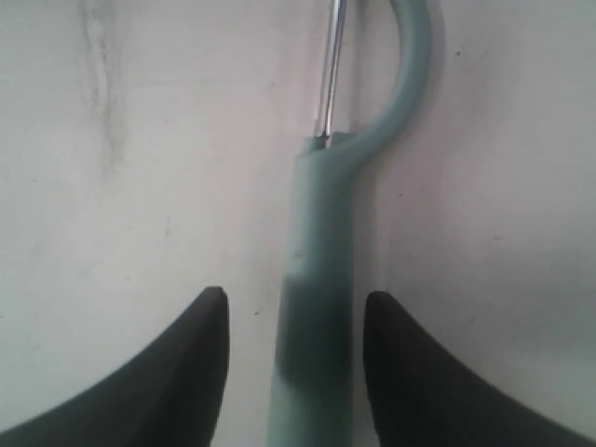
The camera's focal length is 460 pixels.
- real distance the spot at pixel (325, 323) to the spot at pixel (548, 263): 7 centimetres
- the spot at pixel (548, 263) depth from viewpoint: 13 centimetres
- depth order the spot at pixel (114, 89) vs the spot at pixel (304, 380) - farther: The spot at pixel (114, 89)
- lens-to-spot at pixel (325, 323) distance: 12 centimetres
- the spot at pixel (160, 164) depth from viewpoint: 14 centimetres
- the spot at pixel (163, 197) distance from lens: 14 centimetres
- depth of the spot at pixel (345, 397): 12 centimetres
